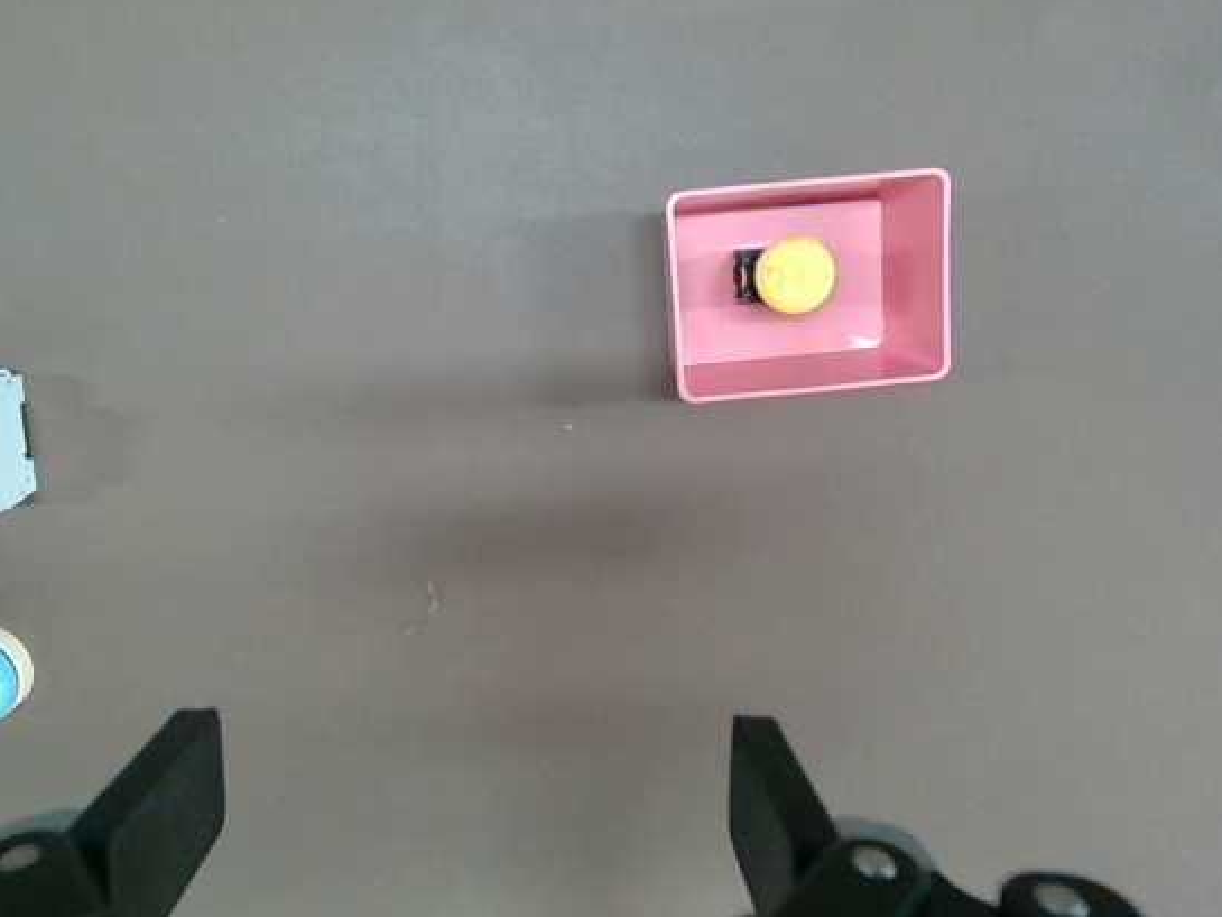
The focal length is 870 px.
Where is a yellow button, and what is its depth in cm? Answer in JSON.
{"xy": [794, 276], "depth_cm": 43.0}
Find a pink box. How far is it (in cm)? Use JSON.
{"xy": [806, 375], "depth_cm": 48.1}
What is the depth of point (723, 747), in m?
0.57
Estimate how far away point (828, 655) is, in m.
0.56
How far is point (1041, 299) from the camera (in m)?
0.52
